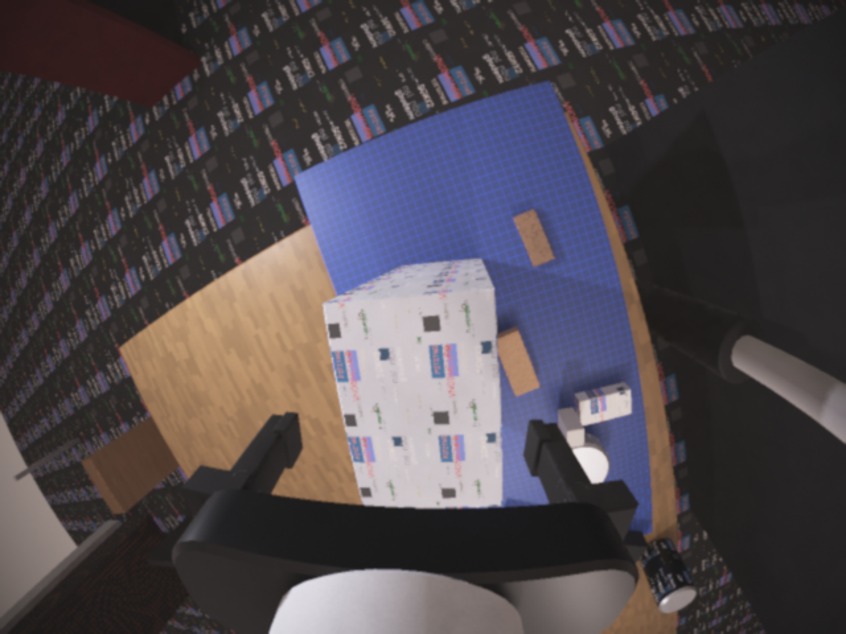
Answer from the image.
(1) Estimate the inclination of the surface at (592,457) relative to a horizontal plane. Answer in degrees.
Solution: 0
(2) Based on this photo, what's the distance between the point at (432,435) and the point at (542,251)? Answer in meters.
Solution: 0.27
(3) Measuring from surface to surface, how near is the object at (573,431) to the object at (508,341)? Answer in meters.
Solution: 0.05
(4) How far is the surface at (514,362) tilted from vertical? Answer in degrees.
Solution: 90
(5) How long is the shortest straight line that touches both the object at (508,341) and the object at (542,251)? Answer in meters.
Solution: 0.07
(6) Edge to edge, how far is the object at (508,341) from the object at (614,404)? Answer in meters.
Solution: 0.05
